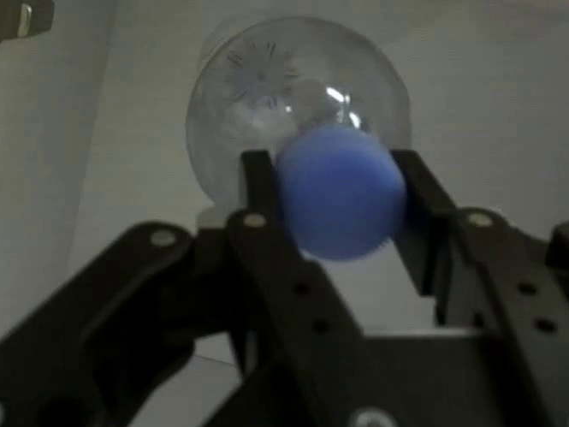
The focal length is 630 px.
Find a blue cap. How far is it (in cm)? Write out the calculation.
Location: (342, 184)
Opposite edges: (333, 126), (353, 258)
Size in the image = √((353 − 333)² + (258 − 126)²) = 134 px
True size ≈ 3.4 cm
Depth = focal length × true size / size in the image = 630 × 3.4 / 134 = 16.0 cm
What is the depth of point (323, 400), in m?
0.072
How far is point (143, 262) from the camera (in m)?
0.111
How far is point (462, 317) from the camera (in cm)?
11.4
